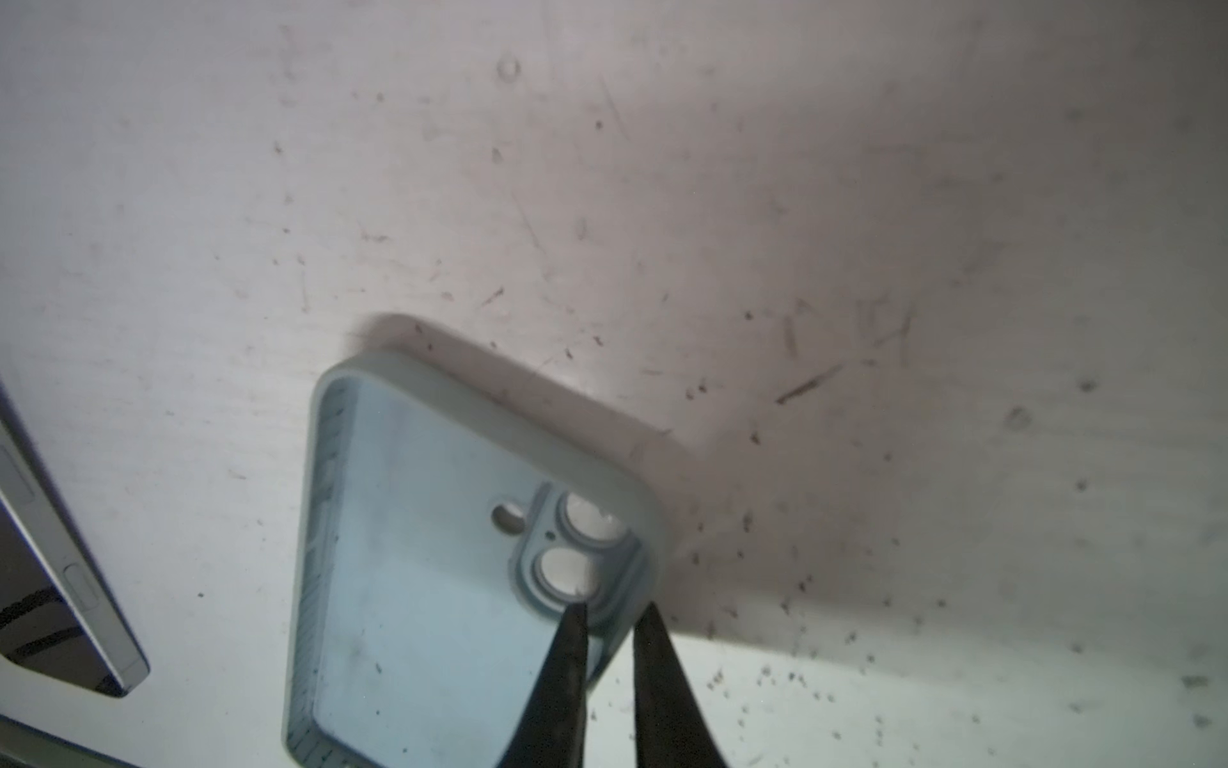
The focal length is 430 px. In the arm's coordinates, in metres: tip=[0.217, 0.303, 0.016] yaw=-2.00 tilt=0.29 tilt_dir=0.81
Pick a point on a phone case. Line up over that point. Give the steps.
Phone case: at (432, 599)
Going straight down, the gripper lands at: (607, 623)
Error right in the picture: about -0.045 m
Error up in the picture: about -0.006 m (measured in the arm's xy plane; from this camera angle, the point appears above the landing spot)
Picture right, in the arm's axes = (cos(yaw), sin(yaw)) = (cos(-2.00), sin(-2.00)) = (-0.416, -0.909)
Picture up, in the arm's axes = (-sin(yaw), cos(yaw)) = (0.909, -0.416)
Move = error right * picture right + error up * picture up = -0.045 * (-0.416, -0.909) + (-0.006) * (0.909, -0.416) = (0.013, 0.043) m
New position = tip + move = (0.217, 0.303) + (0.013, 0.043) = (0.230, 0.346) m
Distance to move = sqrt(0.013^2 + 0.043^2) = 0.045 m
Lined up already (within 0.02 m)? 0.045 >= 0.02, so no
